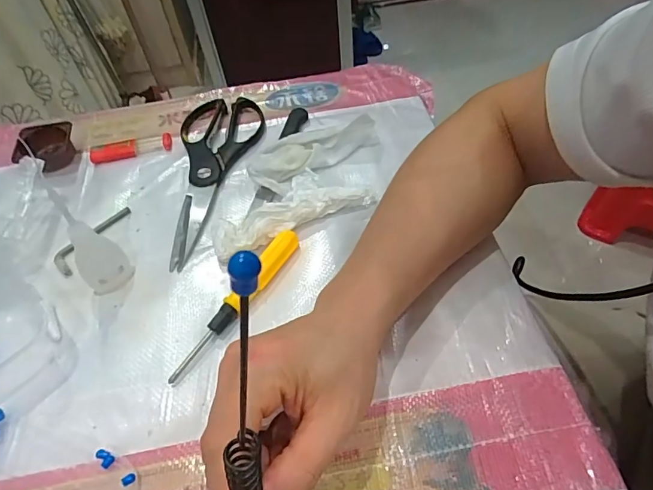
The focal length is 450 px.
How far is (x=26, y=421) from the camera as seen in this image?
12.09 inches

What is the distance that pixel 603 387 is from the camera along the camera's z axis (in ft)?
1.428

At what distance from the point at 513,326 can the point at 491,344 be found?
2.2 cm

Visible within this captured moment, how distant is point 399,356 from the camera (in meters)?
0.314

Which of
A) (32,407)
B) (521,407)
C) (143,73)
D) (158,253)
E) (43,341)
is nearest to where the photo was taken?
(521,407)

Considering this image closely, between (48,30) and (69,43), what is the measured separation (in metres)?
0.095

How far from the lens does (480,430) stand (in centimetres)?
27.6

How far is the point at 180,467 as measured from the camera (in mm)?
279

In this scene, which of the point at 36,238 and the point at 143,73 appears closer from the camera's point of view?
the point at 36,238

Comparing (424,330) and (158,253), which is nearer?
(424,330)

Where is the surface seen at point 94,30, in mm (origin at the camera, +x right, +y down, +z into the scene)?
(-821, -757, 1593)

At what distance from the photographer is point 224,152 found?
462 mm

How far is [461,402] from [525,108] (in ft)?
0.737

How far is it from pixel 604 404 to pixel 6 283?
554mm

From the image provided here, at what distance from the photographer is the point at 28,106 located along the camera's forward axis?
111.4 cm

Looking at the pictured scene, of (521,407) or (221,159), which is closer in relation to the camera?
(521,407)

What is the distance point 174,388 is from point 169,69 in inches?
74.33

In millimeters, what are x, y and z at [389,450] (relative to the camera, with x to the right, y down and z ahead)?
(39, 125, 274)

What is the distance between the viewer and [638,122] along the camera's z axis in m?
0.259

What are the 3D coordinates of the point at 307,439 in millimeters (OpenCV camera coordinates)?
(-9, 93, 216)

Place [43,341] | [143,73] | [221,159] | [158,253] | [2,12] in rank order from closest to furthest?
[43,341]
[158,253]
[221,159]
[2,12]
[143,73]

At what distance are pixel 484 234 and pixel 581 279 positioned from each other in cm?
118.8

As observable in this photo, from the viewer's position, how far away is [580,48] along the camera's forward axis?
0.298 meters
